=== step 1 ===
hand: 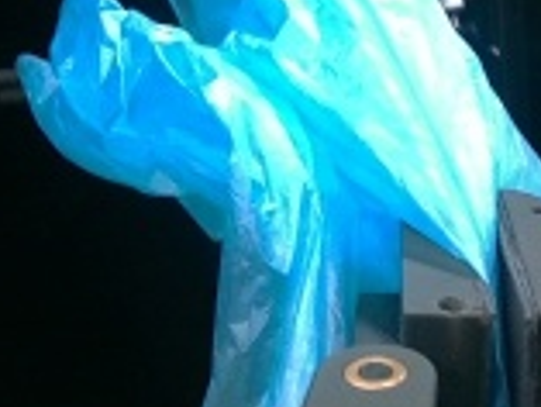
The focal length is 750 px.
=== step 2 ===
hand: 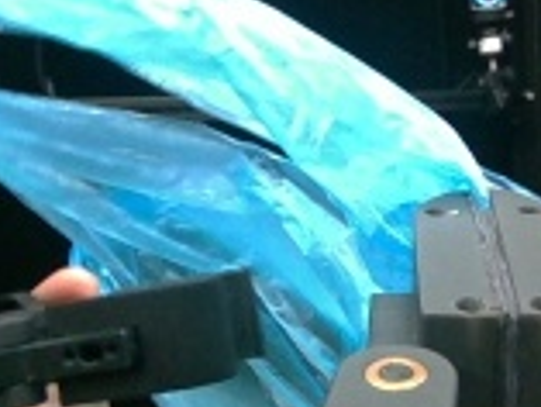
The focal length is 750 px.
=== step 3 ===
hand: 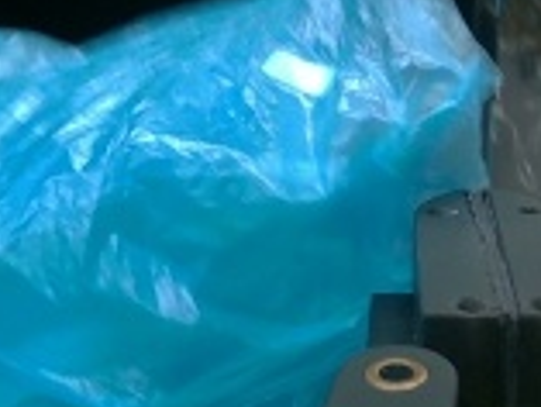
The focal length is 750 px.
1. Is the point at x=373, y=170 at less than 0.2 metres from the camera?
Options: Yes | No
Yes
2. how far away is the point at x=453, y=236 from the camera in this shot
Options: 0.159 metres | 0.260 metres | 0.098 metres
0.098 metres
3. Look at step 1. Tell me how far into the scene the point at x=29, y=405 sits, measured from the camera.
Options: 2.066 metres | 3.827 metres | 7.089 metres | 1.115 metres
1.115 metres
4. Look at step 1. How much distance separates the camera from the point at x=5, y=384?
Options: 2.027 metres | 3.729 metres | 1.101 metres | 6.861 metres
1.101 metres
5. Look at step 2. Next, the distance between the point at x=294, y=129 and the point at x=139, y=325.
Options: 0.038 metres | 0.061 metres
0.061 metres
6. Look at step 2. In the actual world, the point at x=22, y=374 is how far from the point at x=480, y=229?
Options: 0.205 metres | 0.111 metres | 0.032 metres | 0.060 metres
0.111 metres
